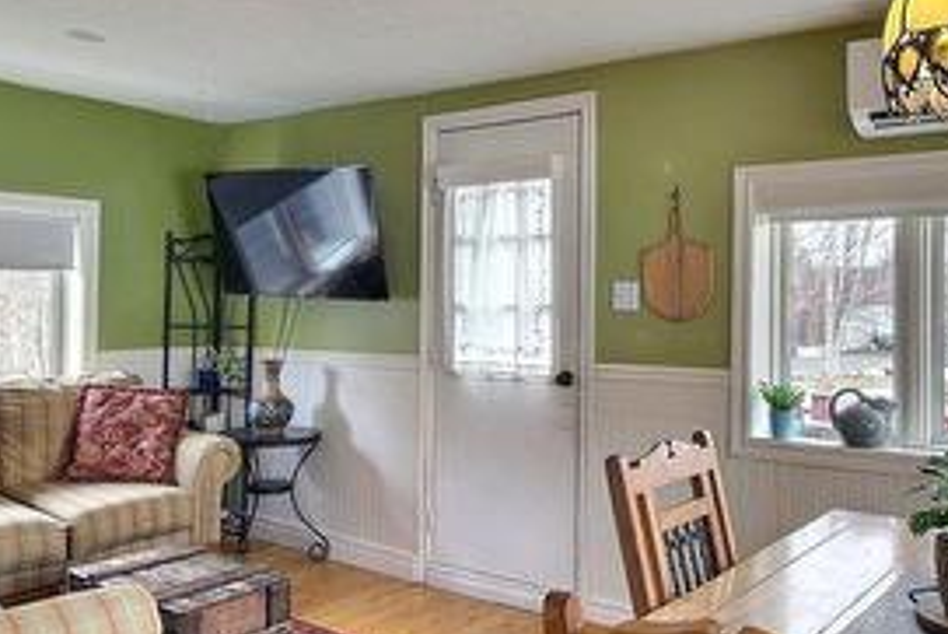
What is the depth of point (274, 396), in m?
4.66
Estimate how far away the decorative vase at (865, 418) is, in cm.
316.8
